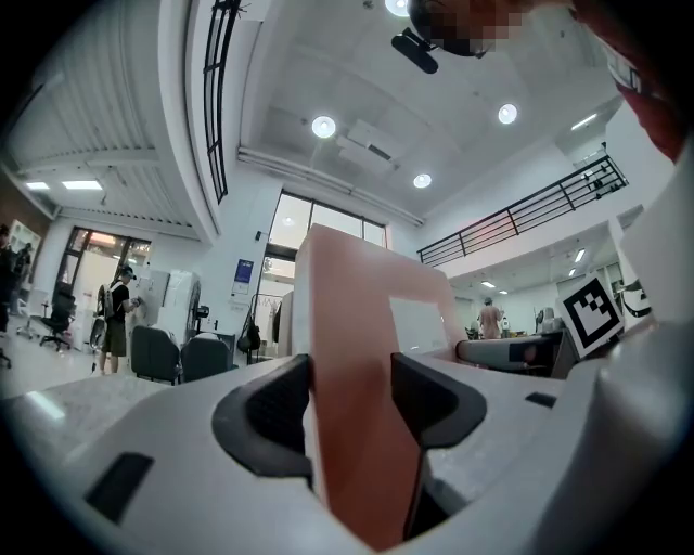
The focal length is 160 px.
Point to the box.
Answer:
(351, 325)

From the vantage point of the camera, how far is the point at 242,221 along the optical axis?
303.7 cm

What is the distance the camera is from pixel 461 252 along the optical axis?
166.59 inches

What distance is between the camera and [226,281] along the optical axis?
8.561 feet

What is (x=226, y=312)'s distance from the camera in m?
2.47

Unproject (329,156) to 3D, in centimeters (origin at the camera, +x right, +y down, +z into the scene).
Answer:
(-56.3, -339.5, 405.6)

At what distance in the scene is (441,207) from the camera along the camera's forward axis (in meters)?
5.13

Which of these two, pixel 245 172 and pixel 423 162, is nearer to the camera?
pixel 245 172

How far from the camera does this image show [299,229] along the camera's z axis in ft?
12.92

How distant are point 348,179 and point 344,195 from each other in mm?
628

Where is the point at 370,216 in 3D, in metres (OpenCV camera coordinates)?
(0.690, -1.922, 5.099)

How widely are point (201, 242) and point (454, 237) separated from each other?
21.157 feet

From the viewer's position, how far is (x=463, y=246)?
416.6 centimetres

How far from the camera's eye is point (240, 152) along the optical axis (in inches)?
116.44

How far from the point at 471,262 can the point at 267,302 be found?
514.3 cm

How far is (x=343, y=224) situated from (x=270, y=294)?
2.82 m

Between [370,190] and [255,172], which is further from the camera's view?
[370,190]

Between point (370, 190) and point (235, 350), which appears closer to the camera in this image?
point (235, 350)
